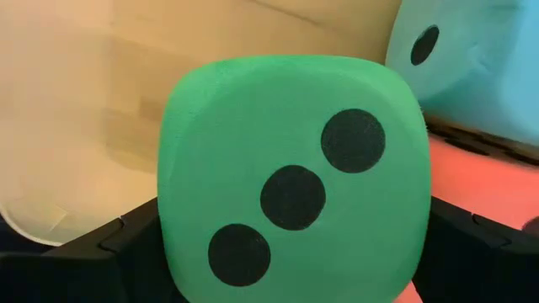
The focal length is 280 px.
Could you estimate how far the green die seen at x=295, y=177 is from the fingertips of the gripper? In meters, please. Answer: 0.038 meters
